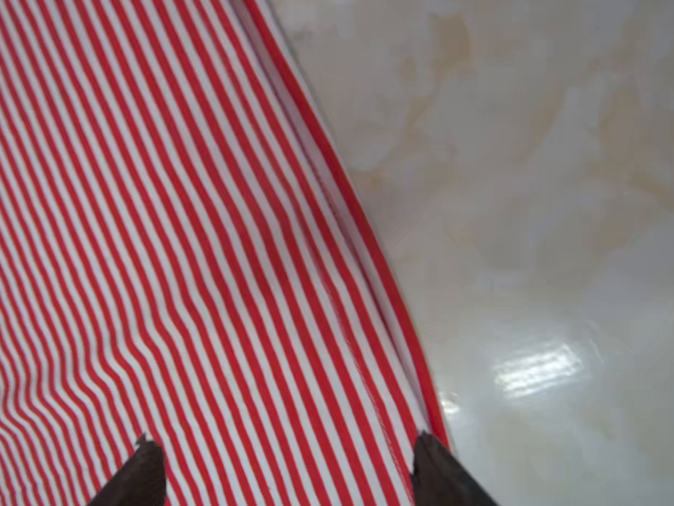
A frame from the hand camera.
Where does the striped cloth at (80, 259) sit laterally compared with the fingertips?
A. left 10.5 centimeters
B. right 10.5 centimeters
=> A. left 10.5 centimeters
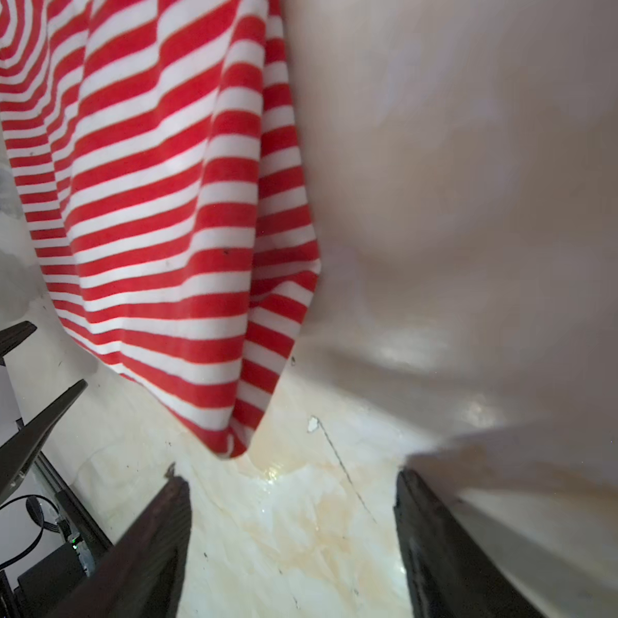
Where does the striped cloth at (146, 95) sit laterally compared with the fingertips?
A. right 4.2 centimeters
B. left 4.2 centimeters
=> B. left 4.2 centimeters
